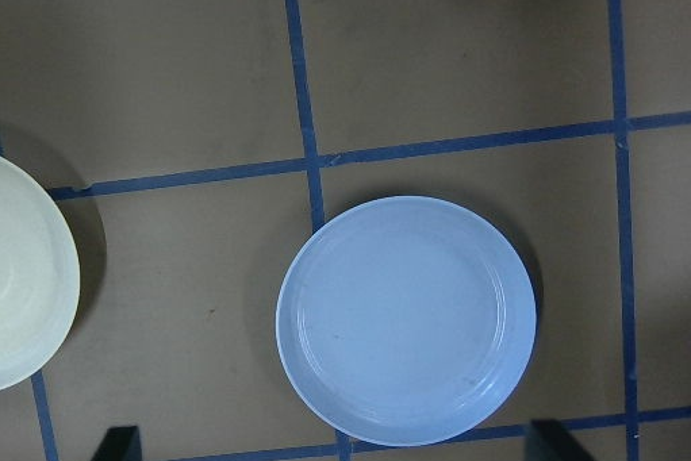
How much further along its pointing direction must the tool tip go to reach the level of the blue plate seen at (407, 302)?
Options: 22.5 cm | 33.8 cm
33.8 cm
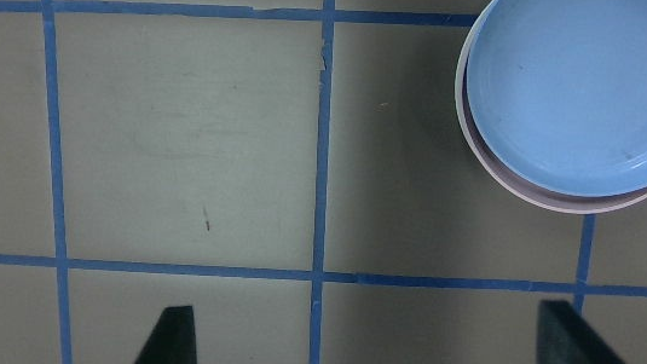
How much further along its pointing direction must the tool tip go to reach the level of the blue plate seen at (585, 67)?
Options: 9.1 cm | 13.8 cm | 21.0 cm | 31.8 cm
31.8 cm
